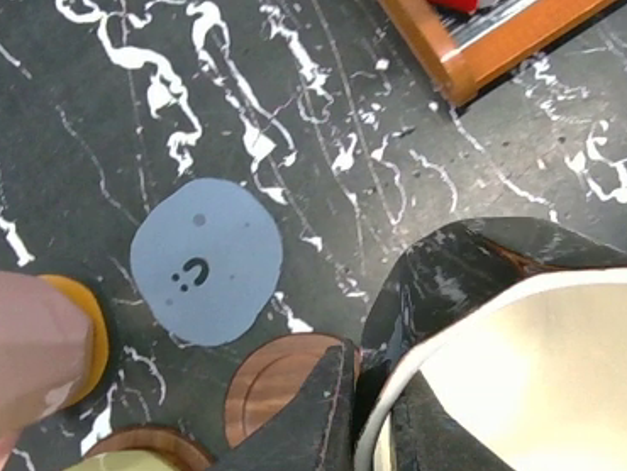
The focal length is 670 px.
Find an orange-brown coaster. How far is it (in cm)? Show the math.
Pixel: (277, 370)
Opposite edges: (226, 422), (315, 333)
Size in pixels = √((315 − 226)² + (422 − 333)²) = 126 px
Real size ≈ 6.7 cm
Depth = focal length × real size ÷ size in pixels = 670 × 6.7 ÷ 126 = 35.6 cm
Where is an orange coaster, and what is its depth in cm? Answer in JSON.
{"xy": [80, 295], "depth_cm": 36.1}
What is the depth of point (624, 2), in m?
0.354
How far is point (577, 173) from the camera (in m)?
0.354
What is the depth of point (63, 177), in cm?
36.7
